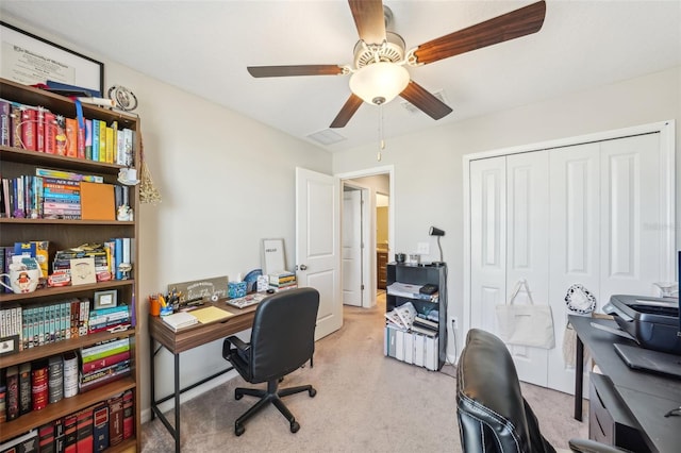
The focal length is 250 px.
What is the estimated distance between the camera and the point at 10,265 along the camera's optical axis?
47.7 inches

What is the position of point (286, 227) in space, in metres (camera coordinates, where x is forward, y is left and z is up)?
(2.96, 0.63, -0.01)

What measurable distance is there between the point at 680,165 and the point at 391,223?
2187 mm

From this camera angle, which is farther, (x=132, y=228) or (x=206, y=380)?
(x=206, y=380)

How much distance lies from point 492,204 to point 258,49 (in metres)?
2.32

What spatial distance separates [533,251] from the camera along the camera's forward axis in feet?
7.33

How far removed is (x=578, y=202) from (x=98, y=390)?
357 cm

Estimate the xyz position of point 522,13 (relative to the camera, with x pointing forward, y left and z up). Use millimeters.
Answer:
(947, -686, 803)

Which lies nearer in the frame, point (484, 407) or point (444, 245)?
point (484, 407)

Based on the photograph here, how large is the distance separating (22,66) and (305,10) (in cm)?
160

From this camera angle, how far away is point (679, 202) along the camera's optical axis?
173cm

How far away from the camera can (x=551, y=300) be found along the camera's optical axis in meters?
2.16

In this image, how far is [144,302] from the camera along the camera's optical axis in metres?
1.83

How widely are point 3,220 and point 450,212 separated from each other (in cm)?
306

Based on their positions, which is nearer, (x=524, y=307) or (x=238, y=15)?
(x=238, y=15)

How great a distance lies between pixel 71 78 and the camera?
5.08 feet

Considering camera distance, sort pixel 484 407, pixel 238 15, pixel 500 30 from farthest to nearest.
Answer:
pixel 238 15 → pixel 500 30 → pixel 484 407

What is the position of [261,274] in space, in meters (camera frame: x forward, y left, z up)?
(2.57, 0.81, -0.49)

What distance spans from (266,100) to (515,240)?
2.57m

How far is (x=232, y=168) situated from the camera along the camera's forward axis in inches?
94.7

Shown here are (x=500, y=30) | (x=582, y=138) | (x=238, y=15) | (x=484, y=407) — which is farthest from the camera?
(x=582, y=138)

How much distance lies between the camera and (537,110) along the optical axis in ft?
7.22

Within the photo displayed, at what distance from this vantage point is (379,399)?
6.68 feet
